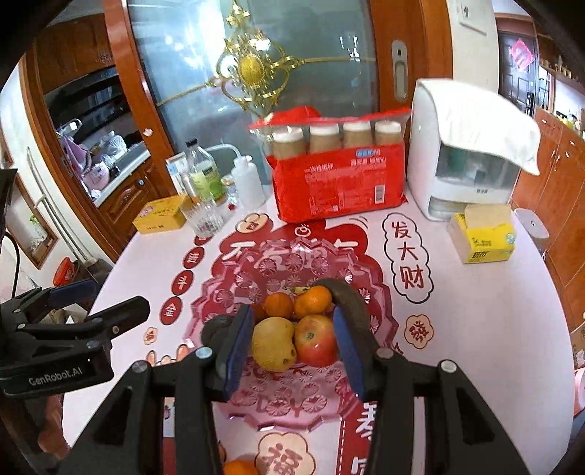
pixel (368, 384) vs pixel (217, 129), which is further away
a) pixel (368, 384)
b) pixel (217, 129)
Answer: b
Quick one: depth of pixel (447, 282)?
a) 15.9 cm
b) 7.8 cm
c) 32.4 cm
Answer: c
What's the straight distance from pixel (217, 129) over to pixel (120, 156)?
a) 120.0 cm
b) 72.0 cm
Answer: a
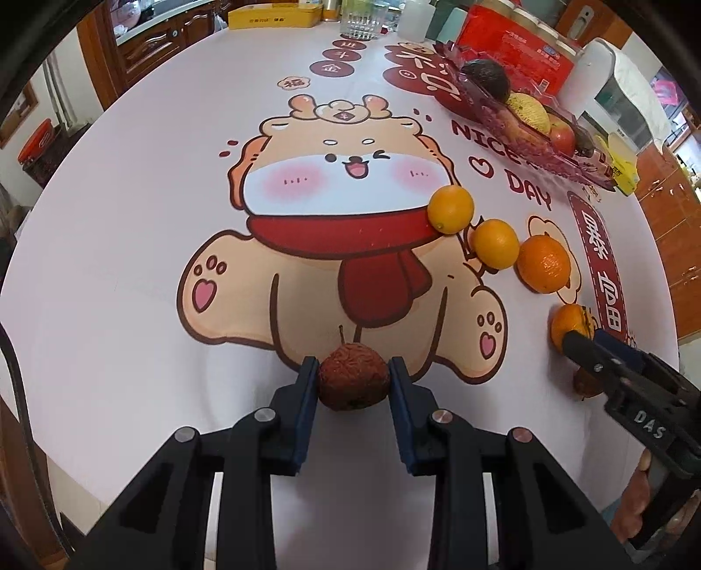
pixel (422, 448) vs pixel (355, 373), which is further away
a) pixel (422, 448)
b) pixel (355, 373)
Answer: b
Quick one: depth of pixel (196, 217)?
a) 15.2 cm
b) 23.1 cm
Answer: a
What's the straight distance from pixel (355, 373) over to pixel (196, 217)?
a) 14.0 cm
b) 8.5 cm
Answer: a
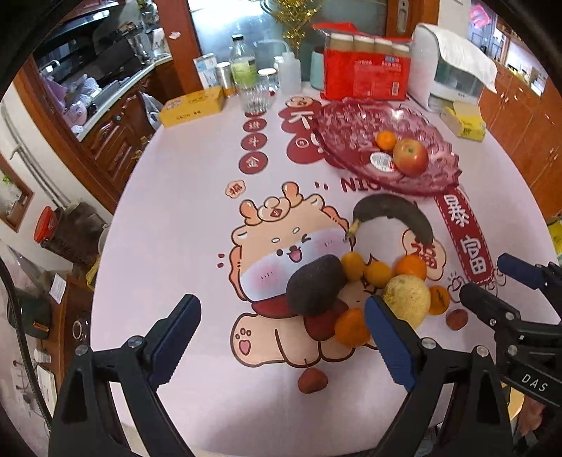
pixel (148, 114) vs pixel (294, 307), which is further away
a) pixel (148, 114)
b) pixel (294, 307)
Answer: a
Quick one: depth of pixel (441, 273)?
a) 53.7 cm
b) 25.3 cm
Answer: b
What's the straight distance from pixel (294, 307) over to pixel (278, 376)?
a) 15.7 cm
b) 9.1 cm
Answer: b
